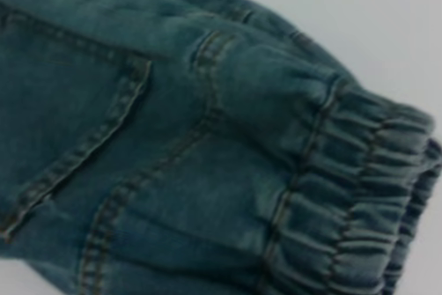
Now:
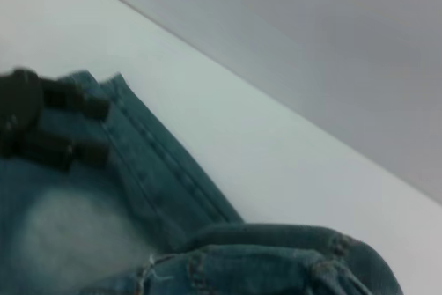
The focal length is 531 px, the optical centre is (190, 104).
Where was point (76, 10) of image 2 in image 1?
out of view
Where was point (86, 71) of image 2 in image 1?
out of view
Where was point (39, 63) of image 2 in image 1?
out of view
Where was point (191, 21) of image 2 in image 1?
out of view
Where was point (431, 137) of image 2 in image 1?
out of view
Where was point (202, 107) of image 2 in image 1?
out of view
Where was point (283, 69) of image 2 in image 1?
out of view
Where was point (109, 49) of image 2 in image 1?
out of view
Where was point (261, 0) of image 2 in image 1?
out of view
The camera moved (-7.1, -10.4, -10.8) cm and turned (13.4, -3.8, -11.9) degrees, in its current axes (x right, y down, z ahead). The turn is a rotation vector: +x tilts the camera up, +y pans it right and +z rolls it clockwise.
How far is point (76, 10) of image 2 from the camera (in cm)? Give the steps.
Match in image 1: out of view, so can't triangulate
Depth by eye ≈ 65.1 cm
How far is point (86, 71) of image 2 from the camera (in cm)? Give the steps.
Match in image 1: out of view, so can't triangulate
Depth by eye ≈ 57.5 cm
